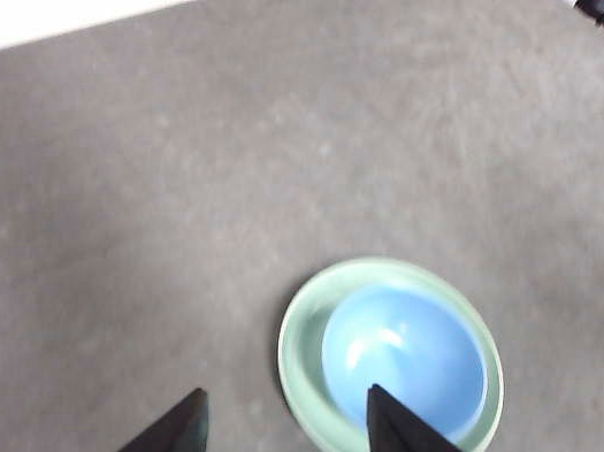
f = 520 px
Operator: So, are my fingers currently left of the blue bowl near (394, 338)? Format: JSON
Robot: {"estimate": true}
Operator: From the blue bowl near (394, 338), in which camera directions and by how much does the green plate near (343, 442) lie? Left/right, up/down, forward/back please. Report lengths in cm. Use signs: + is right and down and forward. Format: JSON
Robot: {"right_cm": -5.1, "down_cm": 7.8, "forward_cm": -5.0}
